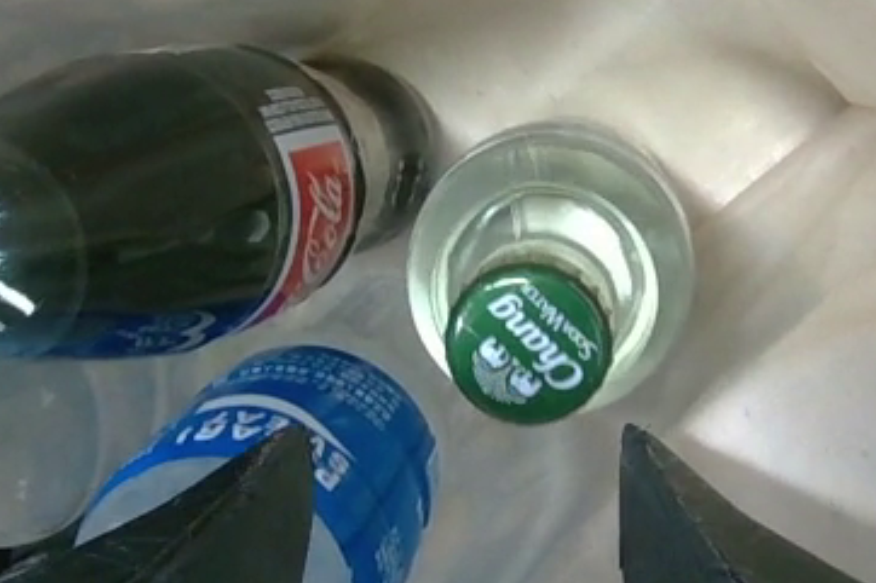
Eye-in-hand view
Q1. Please estimate how far the green-capped bottle @ (550, 269) lies ahead of the gripper tips along its pointing axis. (Unit: inches)
A1. 0.9 inches.

Q2. do i go right to grab the green-capped bottle @ (550, 269)? Reply YES or NO.
A2. YES.

Q3. Looking at the gripper, is the red-capped bottle @ (134, 204) off to its left or its right?
A3. Left.

Q4. how far is the red-capped bottle @ (134, 204) in front of gripper along the direction its pointing
(Unit: inches)
A4. 0.9 inches.

